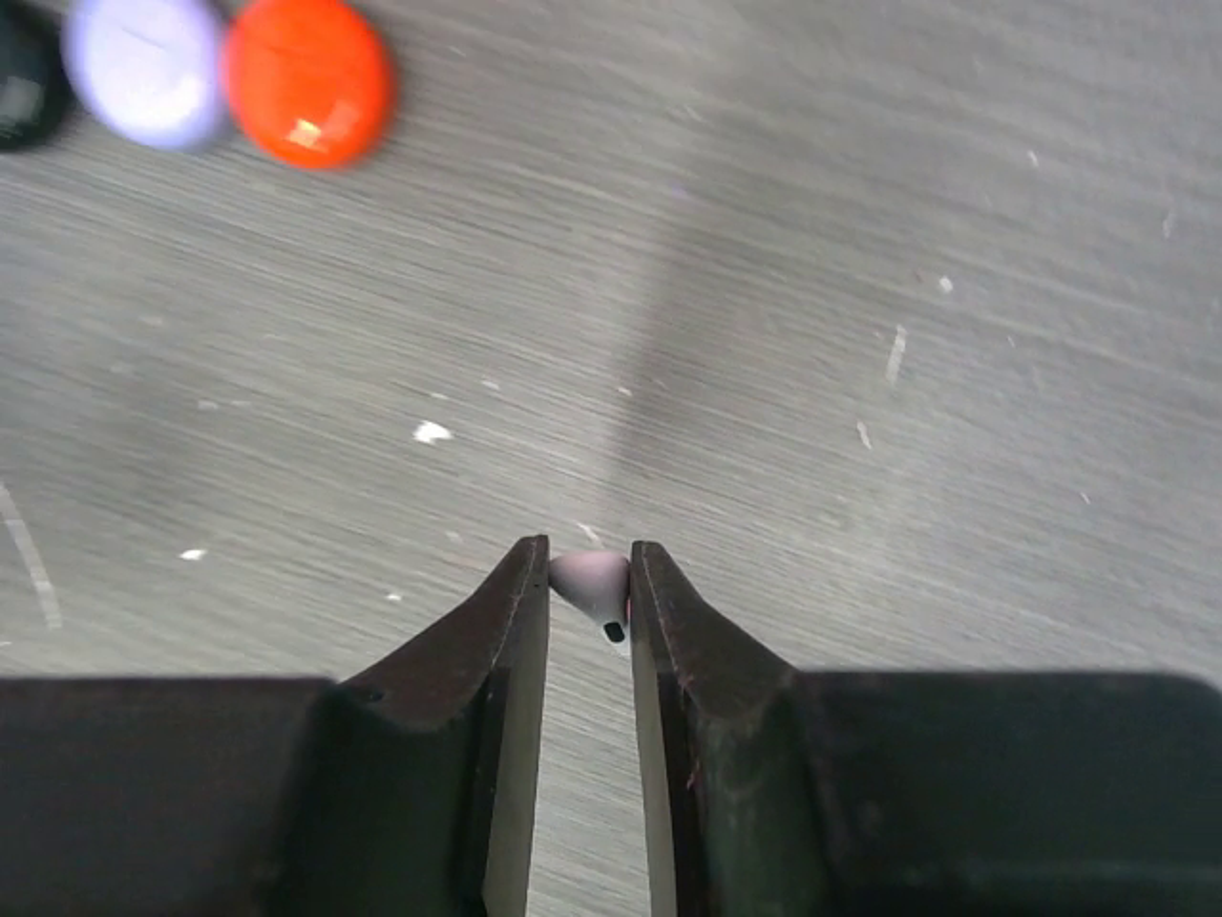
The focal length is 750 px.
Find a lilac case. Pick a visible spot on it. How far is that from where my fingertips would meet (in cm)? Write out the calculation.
Where the fingertips would meet: pixel (589, 557), depth ≈ 14.9 cm
Lilac case: pixel (142, 58), depth ≈ 21.9 cm
Ahead = object depth - fingertip depth = 21.9 - 14.9 = 7.0 cm
Right of the fingertips ≈ -13.3 cm
Down from the fingertips ≈ -13.9 cm
Straight-line distance = √(ahead² + right² + down²) = √(7.0² + (-13.3)² + (-13.9)²) = 20.5 cm
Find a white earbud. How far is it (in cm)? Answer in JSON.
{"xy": [587, 577], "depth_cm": 14.6}
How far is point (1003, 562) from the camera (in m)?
0.24
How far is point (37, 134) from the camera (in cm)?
23.9
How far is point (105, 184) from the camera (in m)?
0.25
